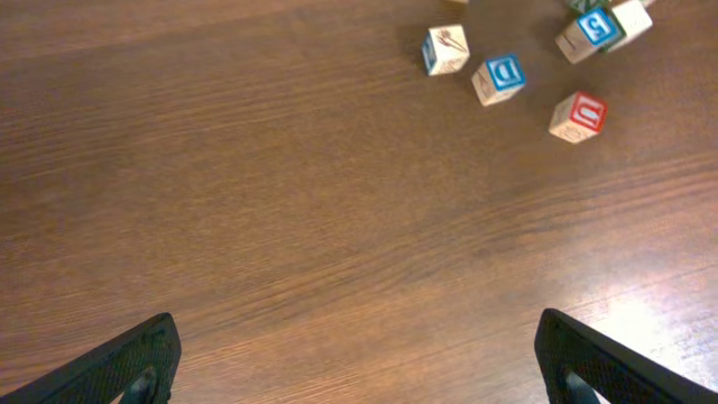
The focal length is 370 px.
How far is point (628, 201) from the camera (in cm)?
34.0
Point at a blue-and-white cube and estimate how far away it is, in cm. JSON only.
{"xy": [499, 77], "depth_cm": 31.5}
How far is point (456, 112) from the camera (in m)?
0.34
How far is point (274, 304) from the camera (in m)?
0.30
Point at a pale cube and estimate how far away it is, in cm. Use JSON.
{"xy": [444, 48], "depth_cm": 31.5}
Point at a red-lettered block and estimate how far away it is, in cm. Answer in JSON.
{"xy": [579, 112], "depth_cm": 31.7}
